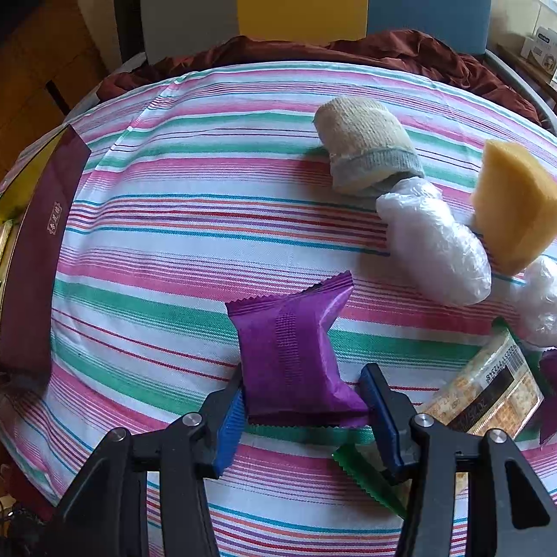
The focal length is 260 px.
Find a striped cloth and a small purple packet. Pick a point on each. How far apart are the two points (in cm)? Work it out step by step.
Striped cloth: pixel (206, 202), depth ≈ 15.7 cm
Small purple packet: pixel (292, 381), depth ≈ 8.9 cm
Difference in the image plane ≈ 11.1 cm
Depth difference = 15.7 − 8.9 = 6.8 cm
Distance = √(difference in the image plane² + depth difference²) = √(11.1² + 6.8²) = 13.0 cm
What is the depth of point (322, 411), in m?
0.086
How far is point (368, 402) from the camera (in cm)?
9.5
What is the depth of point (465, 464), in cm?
6.2
